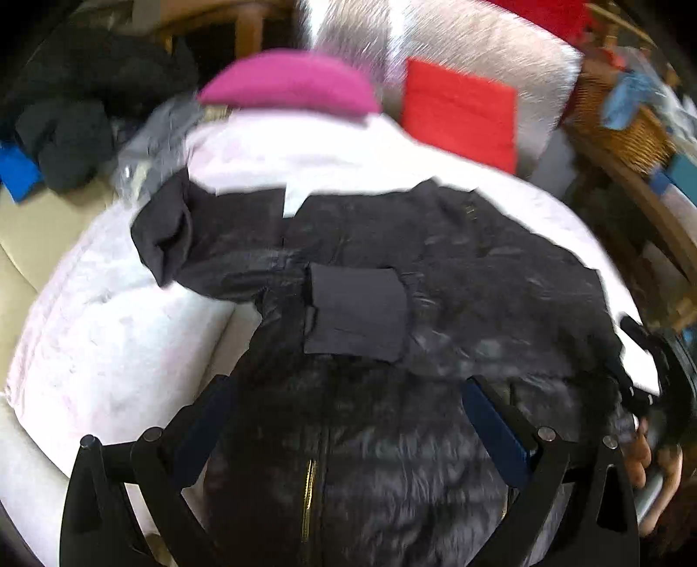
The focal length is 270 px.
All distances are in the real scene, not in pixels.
What's the spatial distance between pixel (152, 191) and pixel (303, 330)? A rough figure will do. Use a full sentence.
The actual distance between pixel (152, 191) and pixel (303, 330) is close to 0.45 m.
For this image, determine the depth of pixel (463, 165). A rough figure will do. Tell me briefly.
From the lens, pixel (463, 165) is about 0.55 m away.
Tell me if pixel (333, 524) is farther away than pixel (229, 243). Return a boolean.
false
Estimate the camera's range to pixel (152, 191). A rough figure will do. Use a full sentence.
Seen from the camera, pixel (152, 191) lies at a depth of 0.39 m.
Is pixel (493, 135) more than 0.4 m from where the picture was taken? Return a boolean.
true
is pixel (400, 478) nearer to camera compared to pixel (303, 330)
Return a boolean.
true
Distance from pixel (229, 243) to pixel (463, 165)? A rough figure will do. Use a full sentence.
Pixel (229, 243) lies at a distance from pixel (463, 165) of about 0.58 m.
